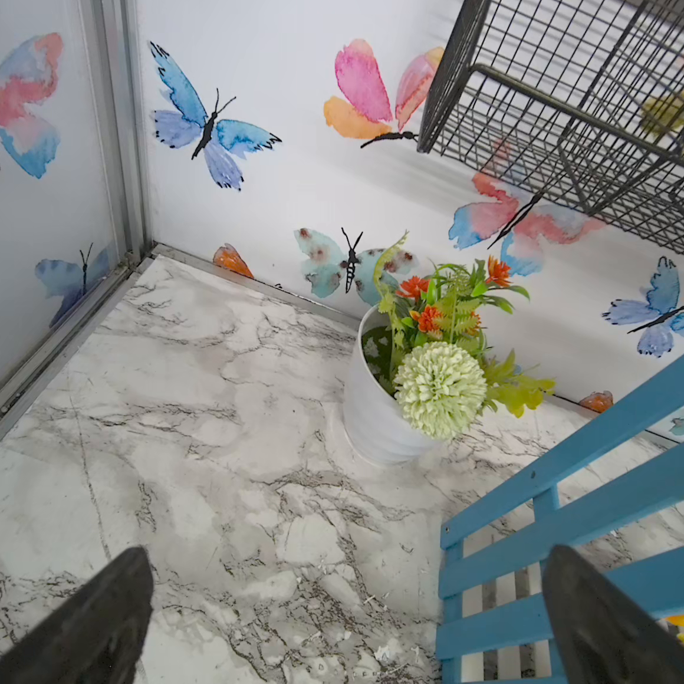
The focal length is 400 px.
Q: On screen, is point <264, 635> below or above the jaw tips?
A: Point <264, 635> appears below the jaw tips in the image.
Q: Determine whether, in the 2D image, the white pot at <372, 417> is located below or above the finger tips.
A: In the 2D image, the white pot at <372, 417> is above the finger tips.
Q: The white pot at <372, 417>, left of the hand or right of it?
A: right
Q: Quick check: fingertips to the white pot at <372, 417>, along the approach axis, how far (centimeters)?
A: About 21.5 centimeters, forward only.
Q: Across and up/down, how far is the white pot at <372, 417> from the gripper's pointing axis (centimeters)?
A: Move 2.9 centimeters right and 12.6 centimeters down.
